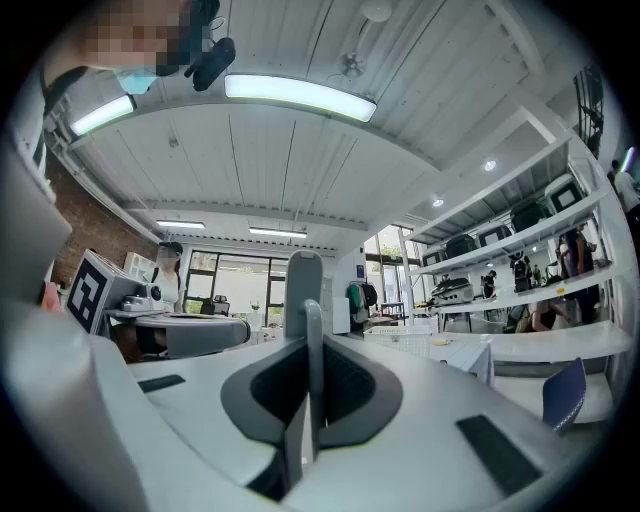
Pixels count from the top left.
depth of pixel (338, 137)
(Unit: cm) approx. 135 centimetres
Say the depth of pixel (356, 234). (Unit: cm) approx. 343 centimetres
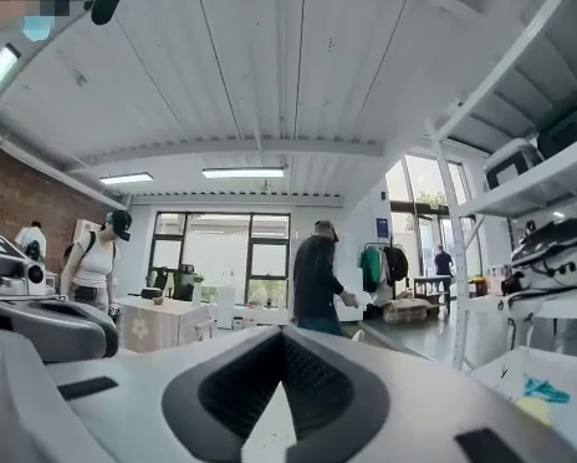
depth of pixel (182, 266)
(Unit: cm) approx. 338 centimetres
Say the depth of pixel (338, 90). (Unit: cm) approx. 144 centimetres
